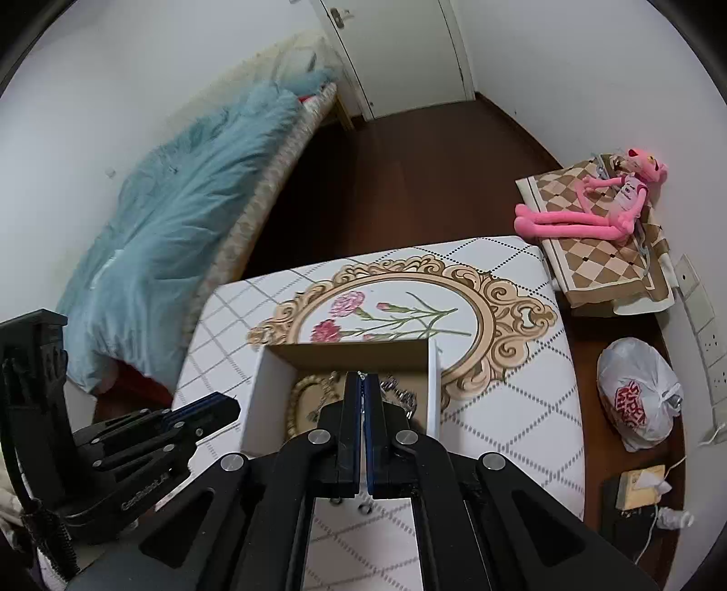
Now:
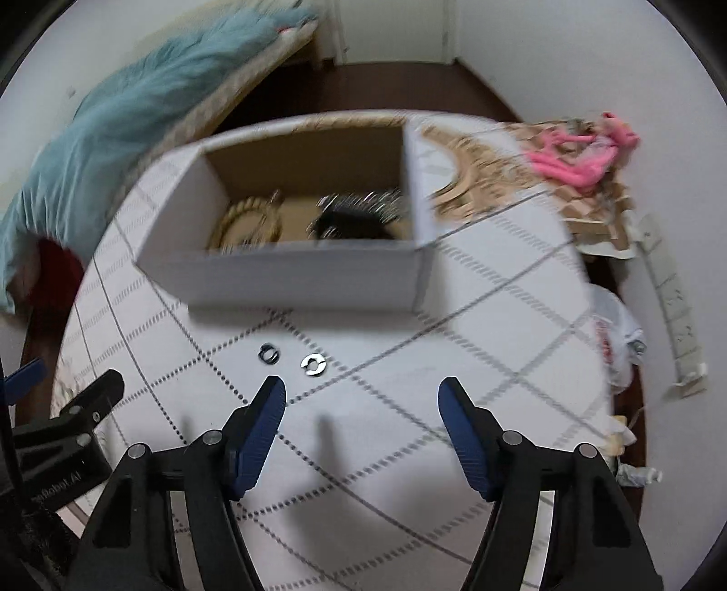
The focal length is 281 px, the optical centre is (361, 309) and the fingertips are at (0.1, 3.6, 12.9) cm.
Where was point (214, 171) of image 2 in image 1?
[282, 358]
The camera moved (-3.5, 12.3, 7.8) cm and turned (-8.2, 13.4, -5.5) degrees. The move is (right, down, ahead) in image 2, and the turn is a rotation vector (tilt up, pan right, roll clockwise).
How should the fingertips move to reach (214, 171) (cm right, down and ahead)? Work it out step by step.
Match in image 1: (282, 358)
Lens distortion: too large to triangulate
Depth: about 20.3 cm
Right of the camera: about -13.2 cm
Down from the camera: about -12.3 cm
From the fingertips = (right, down, depth) - fingertips = (-13.2, -12.3, 20.3) - (0.1, 3.6, 12.9) = (-13.3, -15.9, 7.4) cm
Would closing now pinch that exact spot? no
